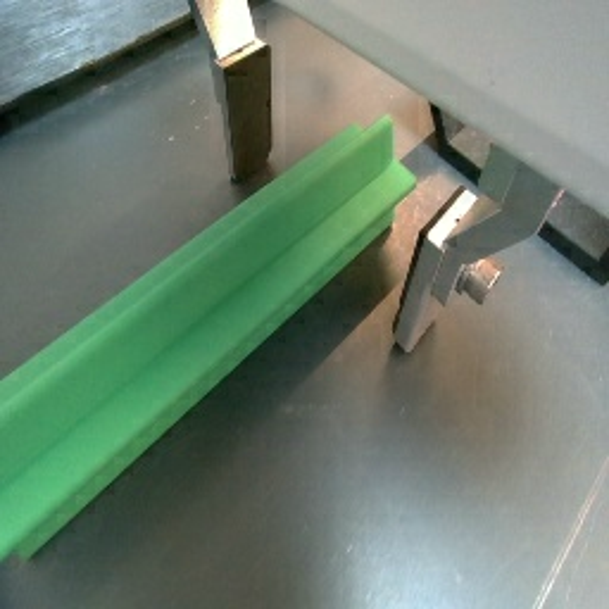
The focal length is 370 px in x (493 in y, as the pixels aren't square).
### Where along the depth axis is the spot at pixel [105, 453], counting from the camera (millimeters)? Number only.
93

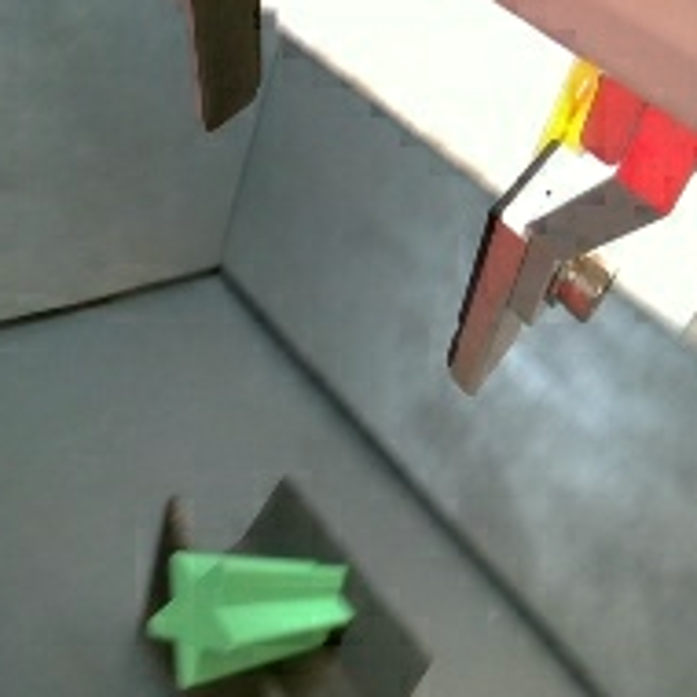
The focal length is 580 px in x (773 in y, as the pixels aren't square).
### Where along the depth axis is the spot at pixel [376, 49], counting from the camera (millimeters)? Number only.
650

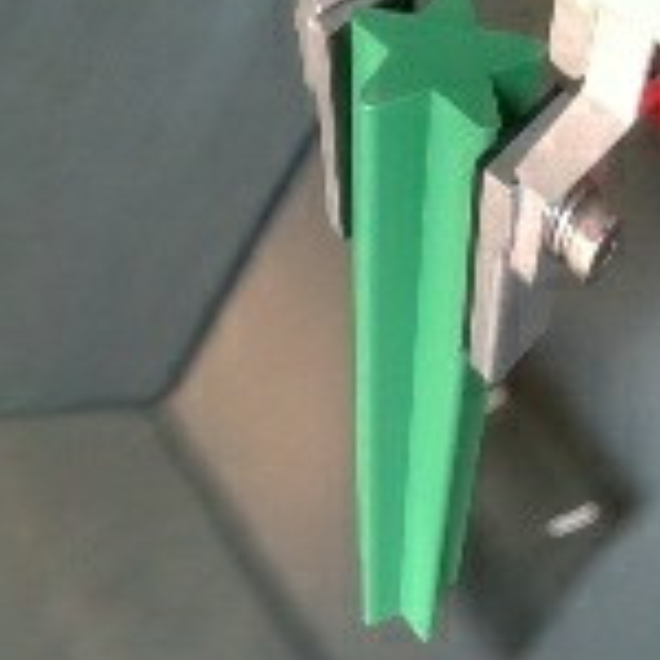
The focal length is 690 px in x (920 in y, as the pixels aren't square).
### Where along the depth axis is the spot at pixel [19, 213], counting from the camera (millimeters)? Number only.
499

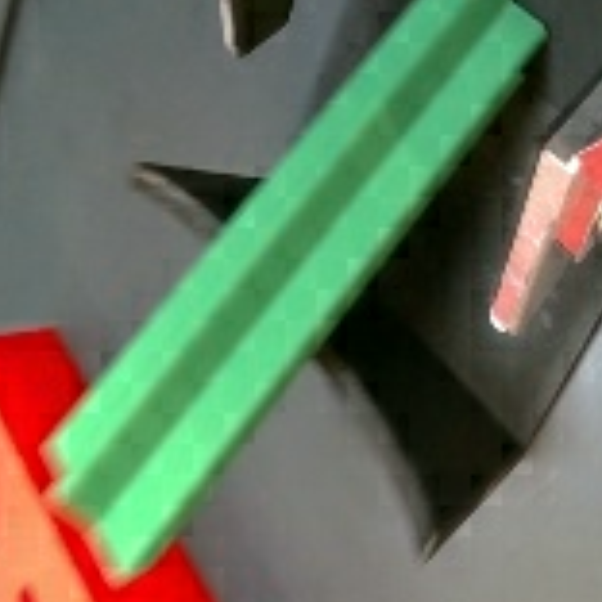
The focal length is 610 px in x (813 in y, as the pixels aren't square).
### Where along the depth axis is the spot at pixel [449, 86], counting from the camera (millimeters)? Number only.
160

